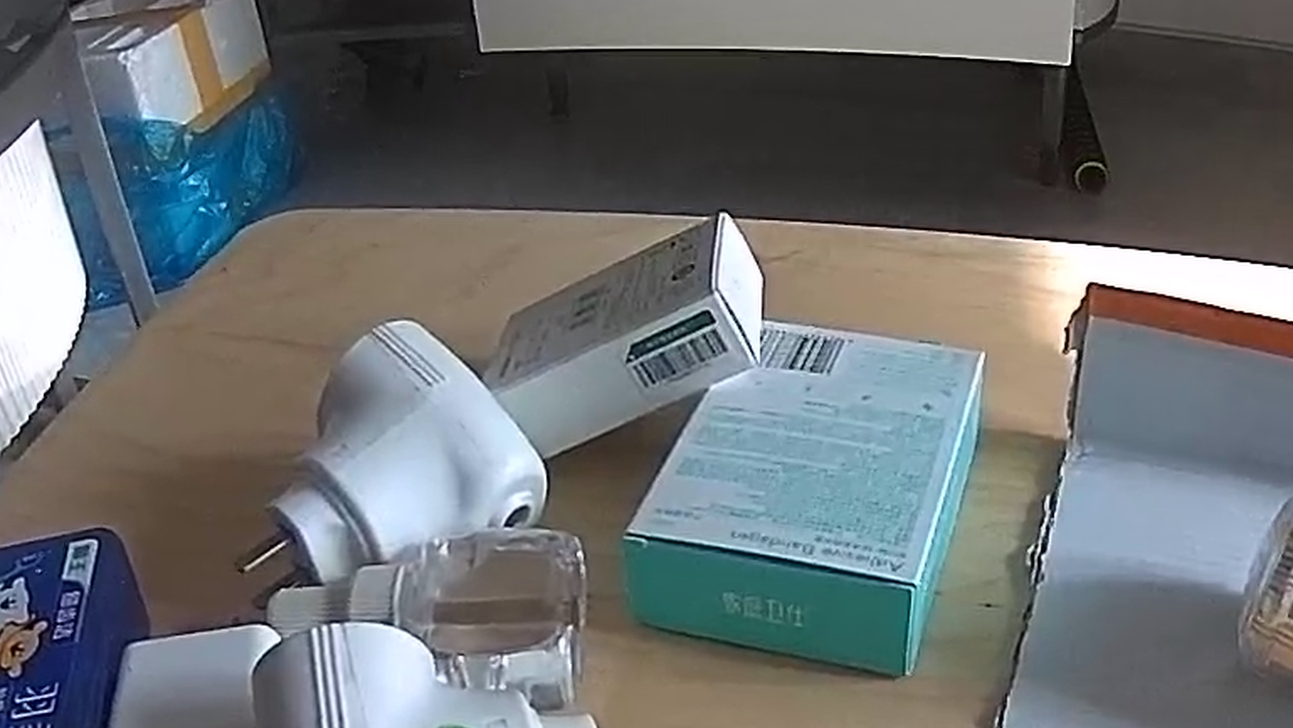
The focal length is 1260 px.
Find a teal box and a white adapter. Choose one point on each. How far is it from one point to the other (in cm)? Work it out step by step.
Teal box: at (811, 505), depth: about 28.2 cm
White adapter: at (402, 473), depth: about 28.8 cm
Difference across the image: about 9.4 cm
Depth difference = 28.8 - 28.2 = 0.6 cm
Total distance = sqrt(difference across the image^2 + depth difference^2) = sqrt(9.4^2 + 0.6^2) = 9.4 cm
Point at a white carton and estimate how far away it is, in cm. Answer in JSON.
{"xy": [629, 340], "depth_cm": 31.3}
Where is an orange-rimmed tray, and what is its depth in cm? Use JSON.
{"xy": [1157, 505], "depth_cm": 31.3}
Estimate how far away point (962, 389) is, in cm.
31.1
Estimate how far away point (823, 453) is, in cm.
29.6
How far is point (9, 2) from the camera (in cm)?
65.9
